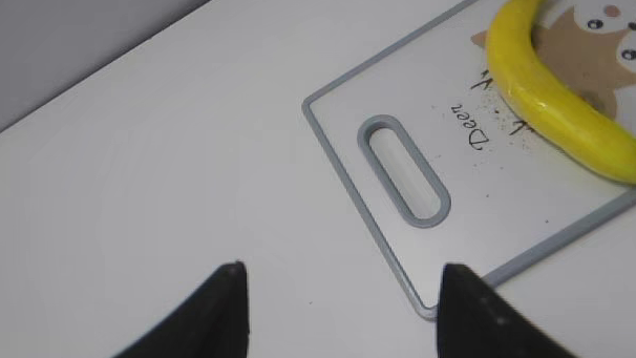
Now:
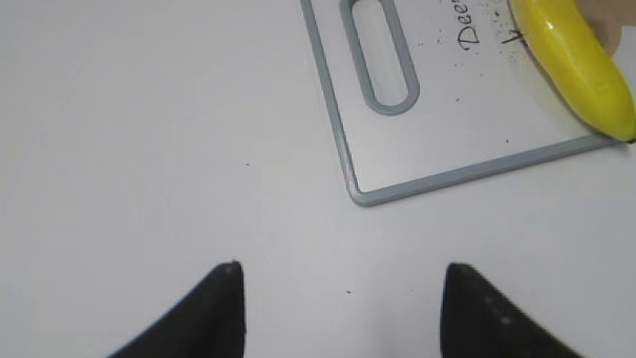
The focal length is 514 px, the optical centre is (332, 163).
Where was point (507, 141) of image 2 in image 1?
[546, 220]
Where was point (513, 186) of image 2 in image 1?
[568, 261]
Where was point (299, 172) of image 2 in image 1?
[363, 301]
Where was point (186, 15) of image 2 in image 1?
[232, 189]
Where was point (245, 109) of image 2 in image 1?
[300, 256]
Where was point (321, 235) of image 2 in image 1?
out of view
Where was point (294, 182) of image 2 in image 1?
[361, 312]
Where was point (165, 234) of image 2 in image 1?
out of view
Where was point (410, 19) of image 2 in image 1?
[422, 137]
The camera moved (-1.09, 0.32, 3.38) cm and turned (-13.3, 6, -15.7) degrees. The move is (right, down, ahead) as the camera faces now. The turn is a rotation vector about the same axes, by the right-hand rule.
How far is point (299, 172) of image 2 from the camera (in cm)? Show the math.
In image 1: (363, 301)
Lens distortion: small
With the camera's turn undone = (363, 301) rotated by (13.3, -6, 15.7) degrees = (288, 176)
Parallax in x = 288 - 299 = -11 px
Pixels from centre = 288 - 332 = -44 px
Depth = (focal length × move right - pixels from centre × move ahead) / parallax = (514 × (-1.09) - (-44) × 3.38) / (-11) = (-560.26 - (-148.72)) / (-11) = -411.54 / (-11) = 37.4 cm
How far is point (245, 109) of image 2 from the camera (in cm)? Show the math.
In image 1: (300, 256)
Lens distortion: small
With the camera's turn undone = (300, 256) rotated by (13.3, -6, 15.7) degrees = (239, 118)
Parallax in y = 118 - 109 = 9 px, too small to triangulate
Depth ≈ 38.3 cm
